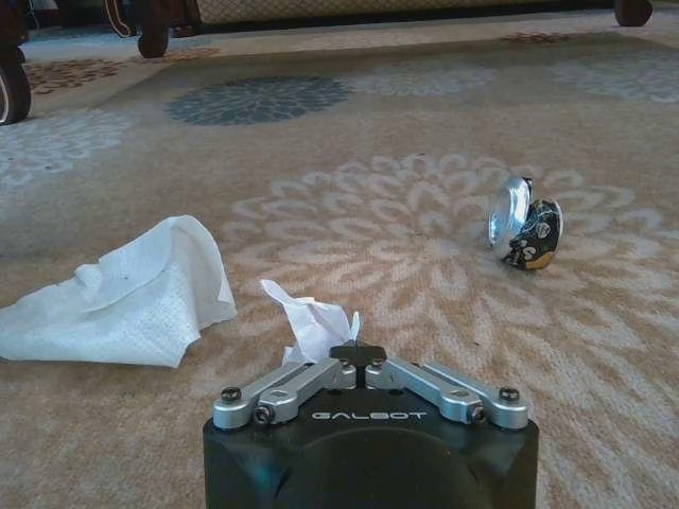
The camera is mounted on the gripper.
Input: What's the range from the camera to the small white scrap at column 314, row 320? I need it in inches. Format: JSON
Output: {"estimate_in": 9.3}
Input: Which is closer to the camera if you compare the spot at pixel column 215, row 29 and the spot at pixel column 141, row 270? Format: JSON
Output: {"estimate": "spot at pixel column 141, row 270"}
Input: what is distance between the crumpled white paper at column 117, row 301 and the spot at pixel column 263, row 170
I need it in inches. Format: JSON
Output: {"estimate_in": 10.9}
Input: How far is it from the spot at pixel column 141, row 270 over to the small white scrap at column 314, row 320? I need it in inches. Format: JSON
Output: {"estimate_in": 6.3}
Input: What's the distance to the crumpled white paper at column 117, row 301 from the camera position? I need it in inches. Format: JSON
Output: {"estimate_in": 11.9}
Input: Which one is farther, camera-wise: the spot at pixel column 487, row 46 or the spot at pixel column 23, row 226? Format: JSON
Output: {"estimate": "spot at pixel column 487, row 46"}
